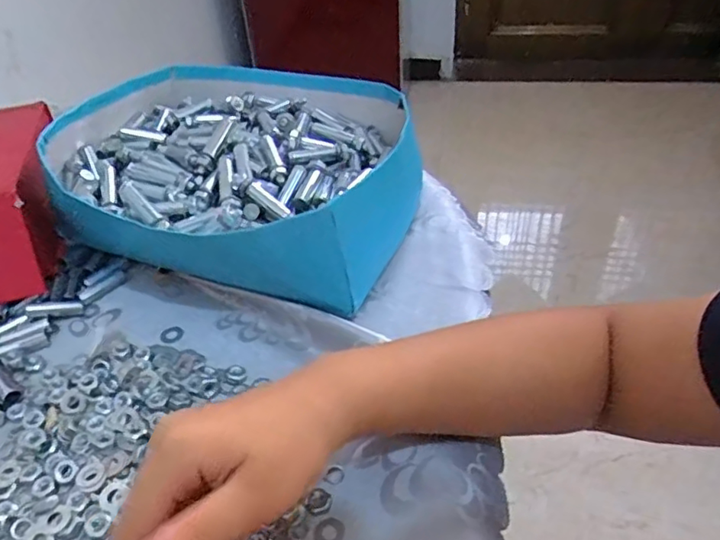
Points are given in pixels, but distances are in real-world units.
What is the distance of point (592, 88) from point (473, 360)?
253.4 centimetres

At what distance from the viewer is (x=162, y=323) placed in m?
0.44

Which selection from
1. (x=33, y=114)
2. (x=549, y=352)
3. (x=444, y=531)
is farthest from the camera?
(x=33, y=114)

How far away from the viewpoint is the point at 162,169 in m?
0.44

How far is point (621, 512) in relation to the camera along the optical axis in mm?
1106

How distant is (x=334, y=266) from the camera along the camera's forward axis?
397 mm

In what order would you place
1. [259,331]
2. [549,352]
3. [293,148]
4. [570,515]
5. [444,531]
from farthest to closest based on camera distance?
[570,515] → [293,148] → [259,331] → [549,352] → [444,531]

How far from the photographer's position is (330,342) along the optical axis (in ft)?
1.33

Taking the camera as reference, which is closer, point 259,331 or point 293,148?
point 259,331

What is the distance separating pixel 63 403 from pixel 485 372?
0.885 ft

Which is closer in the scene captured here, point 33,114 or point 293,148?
point 293,148

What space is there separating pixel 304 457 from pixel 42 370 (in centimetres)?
24.8

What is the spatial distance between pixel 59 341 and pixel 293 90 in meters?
0.32

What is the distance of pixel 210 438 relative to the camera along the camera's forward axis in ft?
0.79

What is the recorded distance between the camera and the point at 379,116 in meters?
0.55

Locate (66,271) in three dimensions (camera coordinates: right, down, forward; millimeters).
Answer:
(-242, 1, 468)

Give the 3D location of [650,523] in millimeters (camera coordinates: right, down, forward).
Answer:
(543, 473, 1083)

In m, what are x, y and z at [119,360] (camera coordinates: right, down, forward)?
(-0.170, 0.064, 0.404)

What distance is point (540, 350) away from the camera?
1.125 feet

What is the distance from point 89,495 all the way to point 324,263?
19.9 centimetres

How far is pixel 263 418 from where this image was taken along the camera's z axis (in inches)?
10.06

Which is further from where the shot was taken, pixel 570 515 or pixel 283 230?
pixel 570 515

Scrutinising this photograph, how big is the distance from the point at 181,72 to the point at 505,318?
42.5cm
